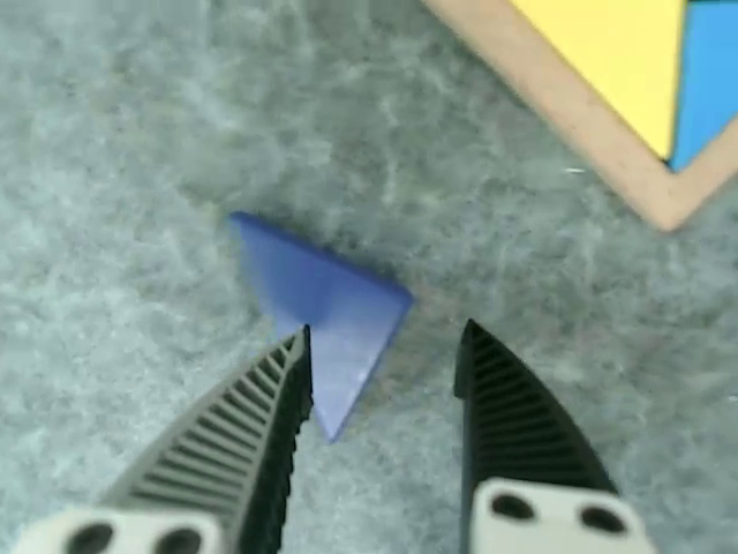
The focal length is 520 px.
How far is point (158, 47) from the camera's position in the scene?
12.4cm

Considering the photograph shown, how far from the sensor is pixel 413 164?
130mm

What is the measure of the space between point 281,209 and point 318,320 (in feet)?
0.10

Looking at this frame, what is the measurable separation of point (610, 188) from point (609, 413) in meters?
0.06

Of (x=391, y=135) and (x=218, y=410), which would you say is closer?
(x=218, y=410)

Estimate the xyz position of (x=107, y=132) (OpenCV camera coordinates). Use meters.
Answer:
(-0.065, -0.037, 0.131)

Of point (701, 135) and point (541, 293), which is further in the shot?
point (541, 293)

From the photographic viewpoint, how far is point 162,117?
129 mm

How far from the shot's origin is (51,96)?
12.9cm

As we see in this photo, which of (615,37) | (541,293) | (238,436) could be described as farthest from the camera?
(541,293)

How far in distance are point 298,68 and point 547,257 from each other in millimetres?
78

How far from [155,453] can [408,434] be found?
0.268 ft

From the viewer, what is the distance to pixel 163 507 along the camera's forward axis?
7.7cm

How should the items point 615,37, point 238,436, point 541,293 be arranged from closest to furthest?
point 238,436 → point 615,37 → point 541,293

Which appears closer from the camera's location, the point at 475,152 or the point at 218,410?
the point at 218,410

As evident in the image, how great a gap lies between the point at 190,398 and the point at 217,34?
0.10 meters

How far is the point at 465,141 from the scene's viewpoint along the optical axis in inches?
5.02

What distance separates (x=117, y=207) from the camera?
13.6 centimetres

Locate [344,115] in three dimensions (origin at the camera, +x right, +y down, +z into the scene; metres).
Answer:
(-0.006, -0.040, 0.127)

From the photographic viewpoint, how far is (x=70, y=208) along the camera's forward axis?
137 mm

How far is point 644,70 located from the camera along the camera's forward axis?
114 mm

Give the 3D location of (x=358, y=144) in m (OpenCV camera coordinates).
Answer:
(-0.002, -0.033, 0.129)

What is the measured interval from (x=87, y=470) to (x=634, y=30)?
188 millimetres
